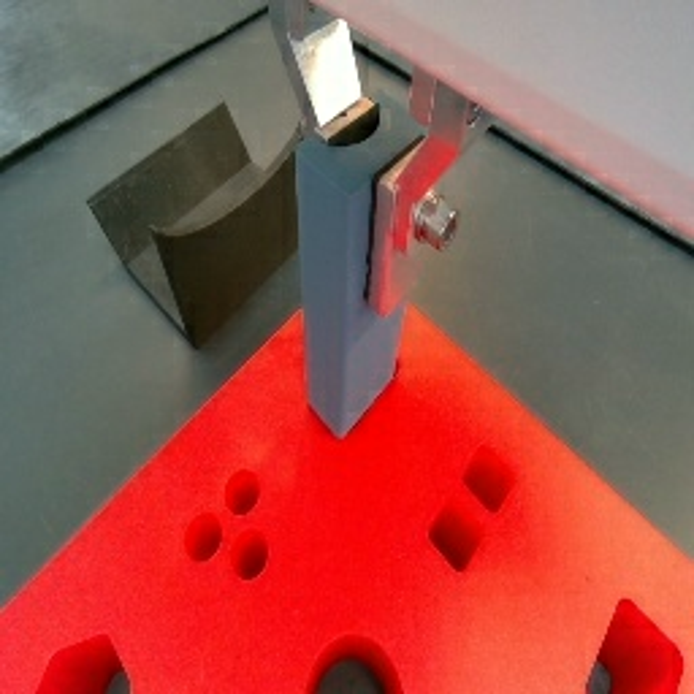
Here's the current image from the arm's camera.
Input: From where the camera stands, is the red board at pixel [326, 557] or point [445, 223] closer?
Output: Point [445, 223]
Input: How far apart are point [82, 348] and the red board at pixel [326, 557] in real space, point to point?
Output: 20.1cm
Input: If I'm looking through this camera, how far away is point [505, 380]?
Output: 26.4cm
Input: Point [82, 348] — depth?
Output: 27.2cm
